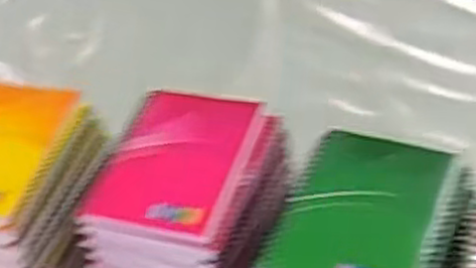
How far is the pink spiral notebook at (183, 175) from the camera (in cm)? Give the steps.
Edge pixels: (81, 219), (262, 105)
True size ~ 13.9 cm
Size in pixels = sqrt((262 - 81)**2 + (219 - 105)**2) = 214 px
Focal length ~ 750 px
Depth = focal length * true size / size in pixels = 750 * 13.9 / 214 = 48.7 cm
